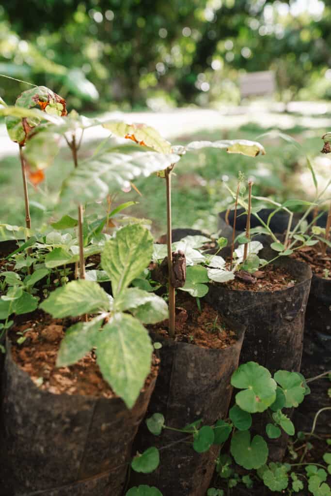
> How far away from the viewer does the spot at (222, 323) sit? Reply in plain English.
The camera sees the spot at (222, 323) at a depth of 53.6 cm.
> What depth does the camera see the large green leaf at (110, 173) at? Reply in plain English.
The camera is separated from the large green leaf at (110, 173) by 40.1 cm.
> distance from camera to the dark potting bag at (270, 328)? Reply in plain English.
Relative to the camera, the dark potting bag at (270, 328) sits at a depth of 56.2 cm.
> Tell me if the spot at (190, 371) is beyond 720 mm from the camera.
no
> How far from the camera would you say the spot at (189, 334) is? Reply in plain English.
Looking through the camera, the spot at (189, 334) is about 52.1 cm away.
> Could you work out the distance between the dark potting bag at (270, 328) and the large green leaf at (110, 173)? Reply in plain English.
Measured point to point, the dark potting bag at (270, 328) and the large green leaf at (110, 173) are 25.8 cm apart.
